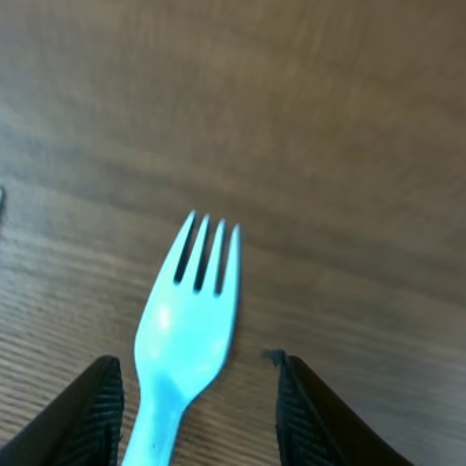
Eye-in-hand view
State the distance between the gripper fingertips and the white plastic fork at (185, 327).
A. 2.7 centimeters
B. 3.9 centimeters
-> B. 3.9 centimeters
